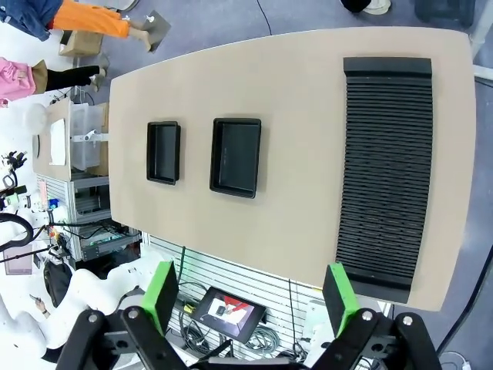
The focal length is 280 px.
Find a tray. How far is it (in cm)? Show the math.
Location: (235, 135)
Edges: (232, 195), (237, 118)
Apparent span = sqrt((237 - 232)^2 + (195 - 118)^2) = 77 px
Real span ≈ 19.2 cm
Depth = focal length * real span / apparent span = 280 * 19.2 / 77 = 69.8 cm
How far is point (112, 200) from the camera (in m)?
1.07
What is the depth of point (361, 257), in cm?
53.9
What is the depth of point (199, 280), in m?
1.04
